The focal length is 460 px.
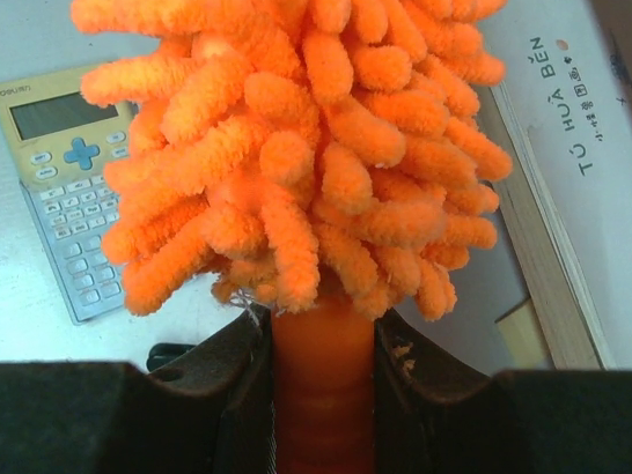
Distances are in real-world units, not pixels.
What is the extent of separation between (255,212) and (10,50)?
1.069 ft

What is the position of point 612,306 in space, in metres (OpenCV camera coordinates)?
(0.165, 0.039, 0.248)

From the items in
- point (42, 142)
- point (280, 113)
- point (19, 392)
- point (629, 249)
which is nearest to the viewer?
point (19, 392)

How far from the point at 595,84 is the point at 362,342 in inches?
9.94

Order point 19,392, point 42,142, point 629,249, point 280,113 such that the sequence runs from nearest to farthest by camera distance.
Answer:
point 19,392 < point 280,113 < point 629,249 < point 42,142

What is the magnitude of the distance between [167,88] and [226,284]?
0.04 metres

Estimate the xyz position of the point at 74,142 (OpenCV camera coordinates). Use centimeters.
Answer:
(-15.6, -6.1, 30.1)

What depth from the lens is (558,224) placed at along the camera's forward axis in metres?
0.25

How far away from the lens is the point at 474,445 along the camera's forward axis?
41 millimetres

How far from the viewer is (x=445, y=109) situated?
0.09 metres

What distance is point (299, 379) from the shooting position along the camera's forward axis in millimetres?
101

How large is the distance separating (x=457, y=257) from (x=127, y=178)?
0.239 ft

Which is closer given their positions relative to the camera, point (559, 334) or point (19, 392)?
point (19, 392)

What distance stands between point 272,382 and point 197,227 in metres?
0.04

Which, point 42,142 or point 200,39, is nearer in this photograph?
point 200,39

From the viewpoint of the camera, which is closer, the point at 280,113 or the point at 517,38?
the point at 280,113

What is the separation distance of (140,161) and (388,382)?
6.0 centimetres

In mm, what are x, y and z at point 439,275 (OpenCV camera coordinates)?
(28, 9, 104)

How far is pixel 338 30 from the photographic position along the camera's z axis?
76 mm

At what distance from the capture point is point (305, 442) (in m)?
0.10

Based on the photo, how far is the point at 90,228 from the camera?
299mm

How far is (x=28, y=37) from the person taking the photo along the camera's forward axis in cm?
31.7

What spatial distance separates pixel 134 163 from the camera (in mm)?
87
